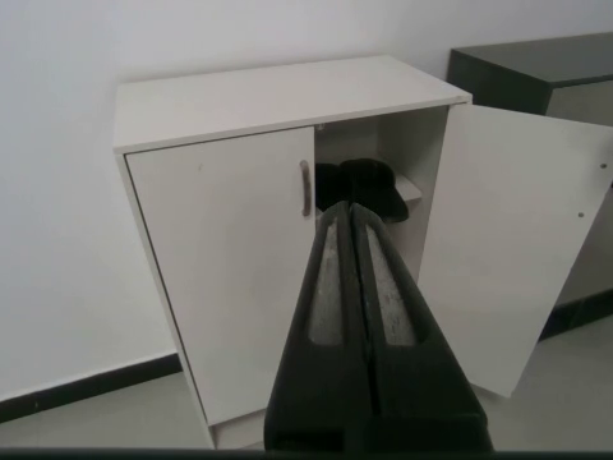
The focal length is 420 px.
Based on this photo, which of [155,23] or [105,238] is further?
[105,238]

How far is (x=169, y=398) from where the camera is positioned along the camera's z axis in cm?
95.1

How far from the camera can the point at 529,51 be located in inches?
29.21

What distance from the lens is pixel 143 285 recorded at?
2.753 feet

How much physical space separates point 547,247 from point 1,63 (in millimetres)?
787

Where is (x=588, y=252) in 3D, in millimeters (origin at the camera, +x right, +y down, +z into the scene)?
(591, 47, 872)

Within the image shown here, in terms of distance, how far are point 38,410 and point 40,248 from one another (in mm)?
429

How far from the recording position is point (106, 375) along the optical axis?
93.2 centimetres

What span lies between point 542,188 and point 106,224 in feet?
2.257

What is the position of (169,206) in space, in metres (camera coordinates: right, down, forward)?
(-0.153, -0.027, 0.475)

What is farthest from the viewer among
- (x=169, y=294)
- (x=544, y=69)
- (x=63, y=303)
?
(x=63, y=303)

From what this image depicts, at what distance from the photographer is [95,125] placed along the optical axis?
649 millimetres

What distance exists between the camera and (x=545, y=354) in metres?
1.030

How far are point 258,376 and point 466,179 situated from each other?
0.459 m

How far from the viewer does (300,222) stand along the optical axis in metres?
0.559

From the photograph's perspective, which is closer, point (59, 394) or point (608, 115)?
point (608, 115)

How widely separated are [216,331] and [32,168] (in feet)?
1.243

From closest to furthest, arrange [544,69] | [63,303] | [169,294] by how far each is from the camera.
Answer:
[169,294] < [544,69] < [63,303]

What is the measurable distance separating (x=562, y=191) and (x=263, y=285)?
16.41 inches

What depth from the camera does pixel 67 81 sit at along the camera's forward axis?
60.7cm

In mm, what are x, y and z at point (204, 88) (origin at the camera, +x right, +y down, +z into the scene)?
(-138, -192, 578)

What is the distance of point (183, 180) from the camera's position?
46.6 cm

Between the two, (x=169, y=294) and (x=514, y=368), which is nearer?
(x=169, y=294)
